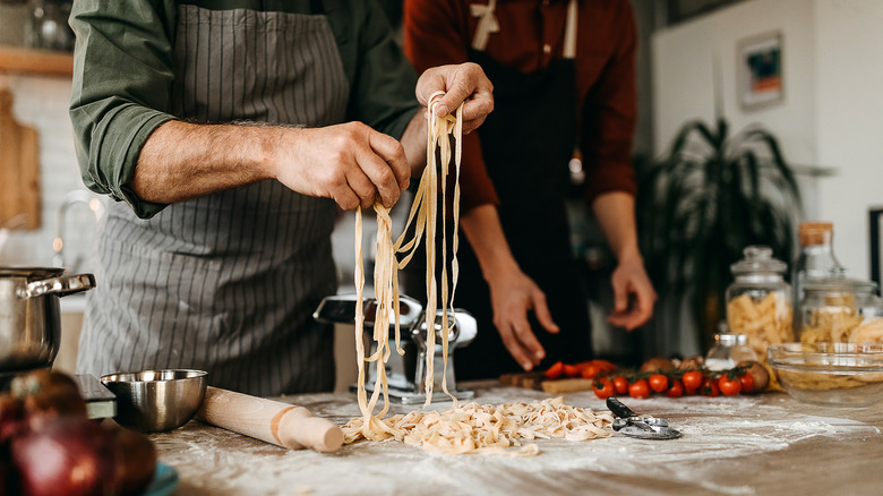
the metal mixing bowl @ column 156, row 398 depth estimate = 1.38m
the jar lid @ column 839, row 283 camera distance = 1.81m
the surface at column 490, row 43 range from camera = 2.13m
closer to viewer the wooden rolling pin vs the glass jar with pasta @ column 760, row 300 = the wooden rolling pin
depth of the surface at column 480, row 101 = 1.52m
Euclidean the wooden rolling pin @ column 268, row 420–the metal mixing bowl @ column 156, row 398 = 0.16m
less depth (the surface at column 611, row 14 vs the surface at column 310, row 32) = the surface at column 310, row 32
